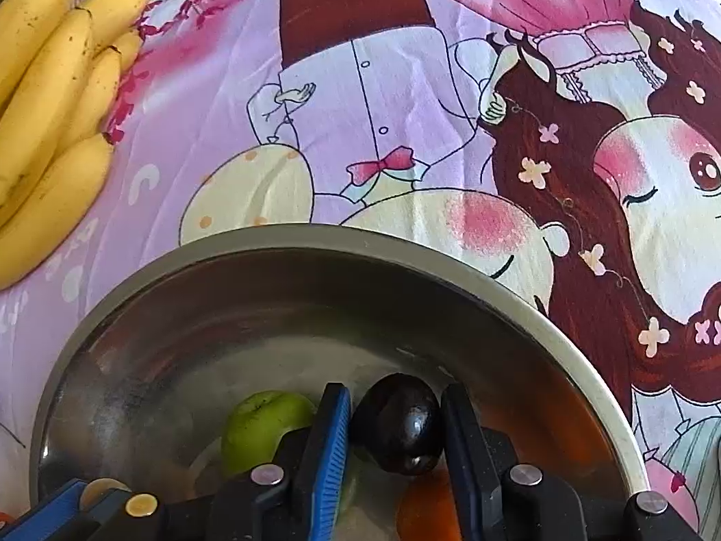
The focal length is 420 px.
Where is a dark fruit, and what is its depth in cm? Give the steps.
Pixel: (396, 424)
Opposite edges: (378, 465), (427, 384)
Size in the image = √((427 - 378)² + (465 - 384)²) = 95 px
True size ≈ 2.6 cm
Distance from the camera = focal length × true size / size in the image = 420 × 2.6 / 95 = 11.5 cm
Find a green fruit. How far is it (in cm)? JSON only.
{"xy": [259, 422], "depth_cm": 11.5}
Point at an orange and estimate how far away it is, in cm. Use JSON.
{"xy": [426, 520], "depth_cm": 10.7}
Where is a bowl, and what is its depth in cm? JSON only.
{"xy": [239, 313], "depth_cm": 14.4}
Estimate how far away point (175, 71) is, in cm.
19.5
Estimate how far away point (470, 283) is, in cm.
11.7
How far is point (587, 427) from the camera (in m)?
0.108
